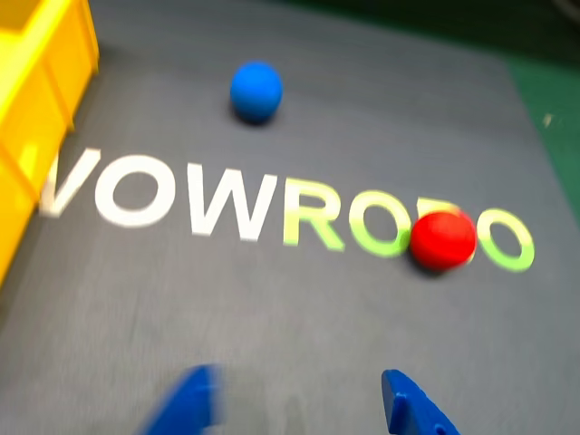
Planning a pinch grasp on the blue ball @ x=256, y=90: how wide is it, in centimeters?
3.2cm.
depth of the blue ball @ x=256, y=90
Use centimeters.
18.3cm.
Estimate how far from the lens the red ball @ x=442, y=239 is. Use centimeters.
16.7cm.
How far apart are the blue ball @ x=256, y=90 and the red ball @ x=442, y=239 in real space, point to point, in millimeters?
133mm.
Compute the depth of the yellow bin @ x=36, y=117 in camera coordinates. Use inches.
5.3in.
